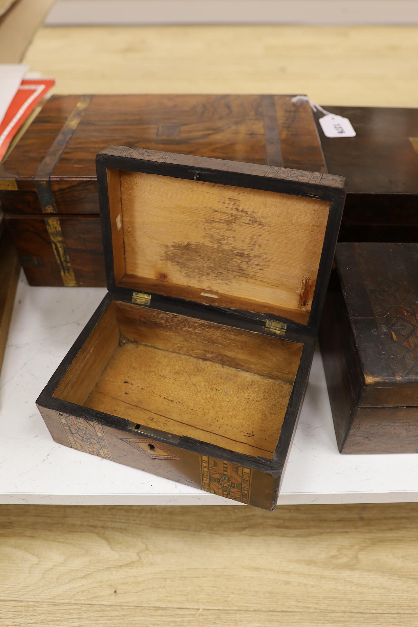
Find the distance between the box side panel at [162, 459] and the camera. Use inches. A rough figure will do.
The camera is 29 in from the box side panel at [162, 459].
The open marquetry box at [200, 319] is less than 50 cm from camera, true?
nope
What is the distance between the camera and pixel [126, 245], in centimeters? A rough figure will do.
Roughly 83 cm from the viewpoint.
